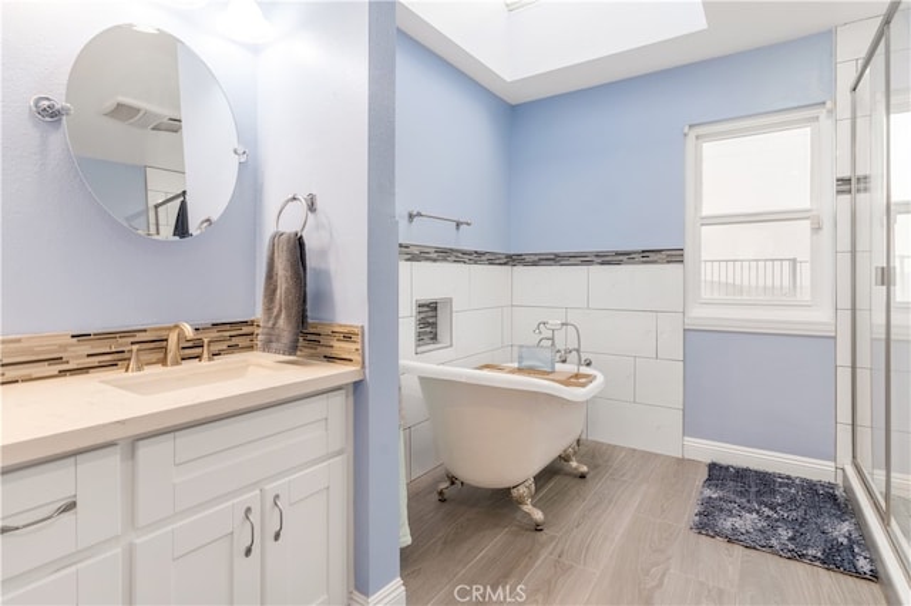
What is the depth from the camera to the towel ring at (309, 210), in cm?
171.4
